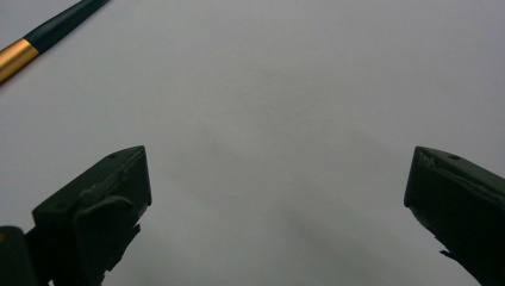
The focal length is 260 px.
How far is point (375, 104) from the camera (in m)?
0.186
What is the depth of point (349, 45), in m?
0.212
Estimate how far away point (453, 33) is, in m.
0.206
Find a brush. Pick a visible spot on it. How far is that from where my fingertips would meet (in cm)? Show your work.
Where the fingertips would meet: at (272, 162), depth ≈ 11.2 cm
Brush: at (41, 36), depth ≈ 24.6 cm
Forward = object depth − fingertip depth = 24.6 − 11.2 = 13.4 cm
Right of the fingertips ≈ -21.1 cm
Down from the fingertips ≈ -11.1 cm
Straight-line distance = √(forward² + right² + down²) = √(13.4² + (-21.1)² + (-11.1)²) = 27.3 cm
